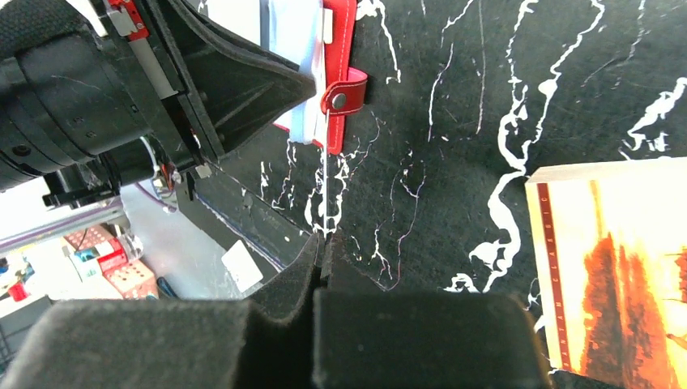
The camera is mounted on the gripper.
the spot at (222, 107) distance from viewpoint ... 19.6 cm
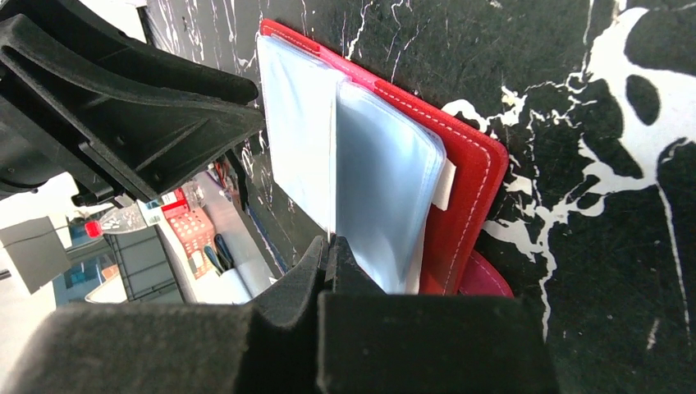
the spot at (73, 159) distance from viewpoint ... 17.7 cm
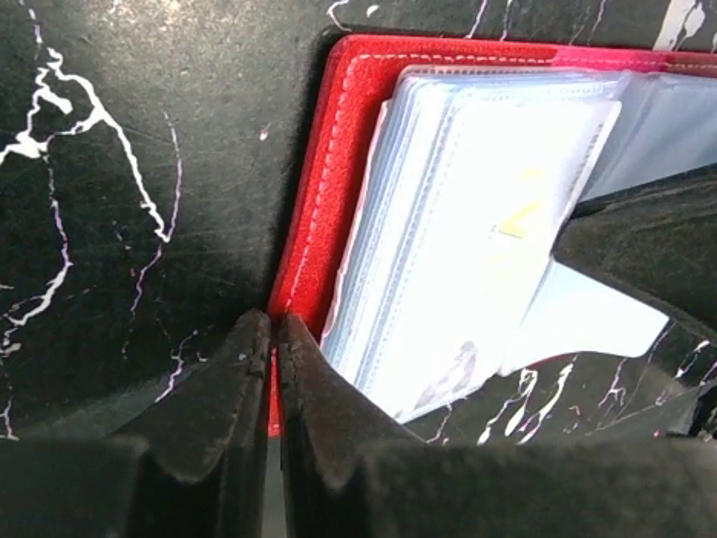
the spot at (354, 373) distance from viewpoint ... 15.7 cm
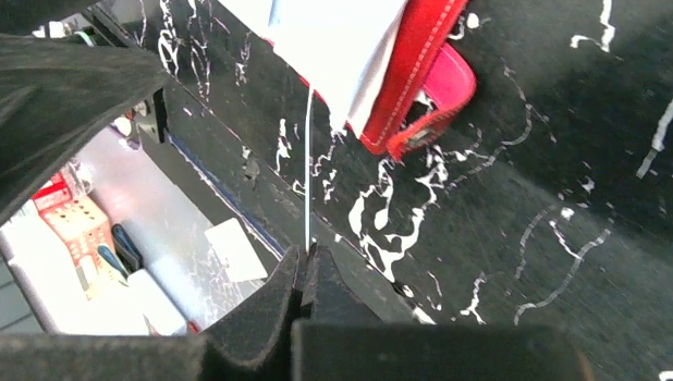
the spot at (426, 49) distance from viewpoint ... 17.1 cm
